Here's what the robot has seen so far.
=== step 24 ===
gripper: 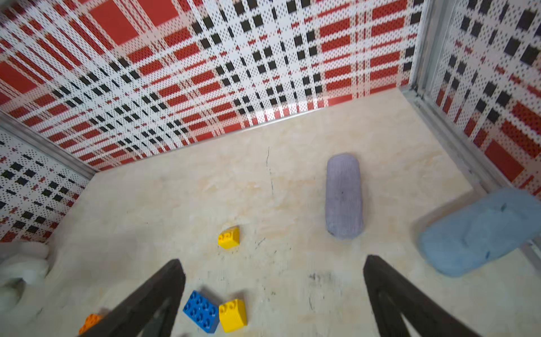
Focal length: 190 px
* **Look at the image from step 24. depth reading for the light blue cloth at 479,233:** 0.245 metres
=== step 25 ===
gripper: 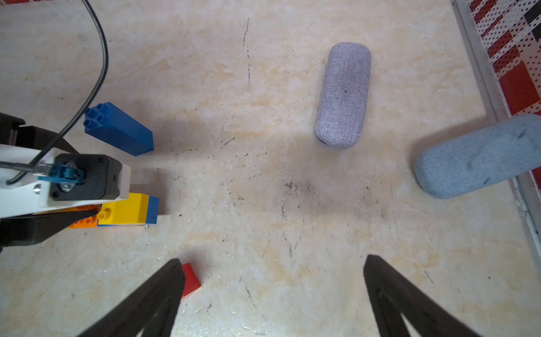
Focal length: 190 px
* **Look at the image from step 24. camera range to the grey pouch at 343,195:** 0.329 metres
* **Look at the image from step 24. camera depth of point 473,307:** 0.231 metres
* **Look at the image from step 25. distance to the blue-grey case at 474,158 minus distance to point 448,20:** -0.110 metres
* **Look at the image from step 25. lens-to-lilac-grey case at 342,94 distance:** 0.257 metres
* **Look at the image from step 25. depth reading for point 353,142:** 0.252 metres
